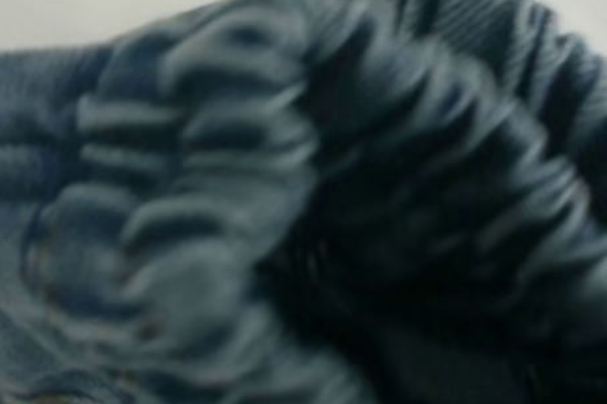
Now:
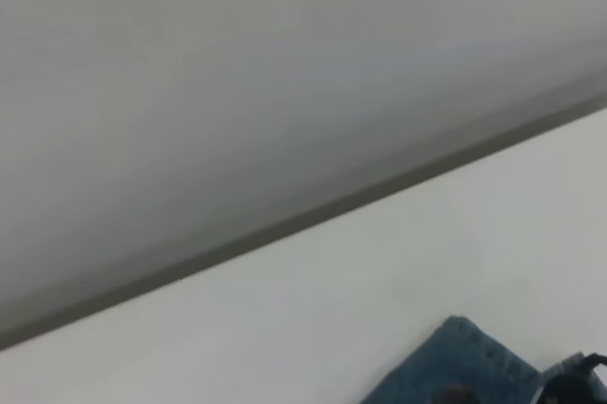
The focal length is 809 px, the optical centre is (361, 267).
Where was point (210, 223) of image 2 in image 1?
out of view
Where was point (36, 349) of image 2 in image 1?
out of view
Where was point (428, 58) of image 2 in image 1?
out of view
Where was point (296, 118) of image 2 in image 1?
out of view
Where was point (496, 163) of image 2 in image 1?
out of view
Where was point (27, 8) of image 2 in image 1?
out of view
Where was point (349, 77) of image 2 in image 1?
out of view
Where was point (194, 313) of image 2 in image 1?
out of view
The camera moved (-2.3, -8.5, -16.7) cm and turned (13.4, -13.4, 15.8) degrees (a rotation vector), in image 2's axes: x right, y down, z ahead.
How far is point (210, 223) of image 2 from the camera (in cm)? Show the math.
In image 1: out of view, so can't triangulate
Depth by eye ≈ 66.4 cm
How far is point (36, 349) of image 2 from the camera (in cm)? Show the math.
In image 1: out of view, so can't triangulate
Depth by eye ≈ 53.8 cm
